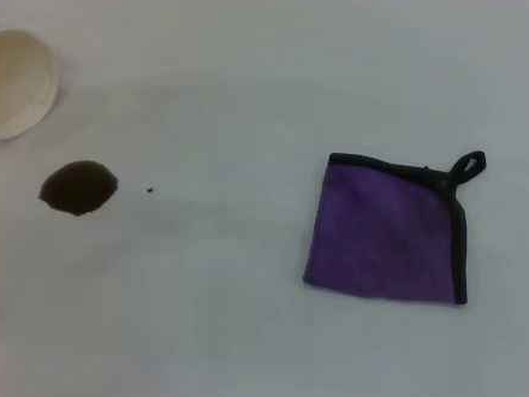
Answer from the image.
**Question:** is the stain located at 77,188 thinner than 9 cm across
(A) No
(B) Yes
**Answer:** (B)

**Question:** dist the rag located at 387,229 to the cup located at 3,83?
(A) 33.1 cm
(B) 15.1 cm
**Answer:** (A)

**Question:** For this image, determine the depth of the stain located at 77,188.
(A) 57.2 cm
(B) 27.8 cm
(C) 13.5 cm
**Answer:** (A)

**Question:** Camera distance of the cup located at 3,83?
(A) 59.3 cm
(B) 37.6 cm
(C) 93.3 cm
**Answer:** (A)

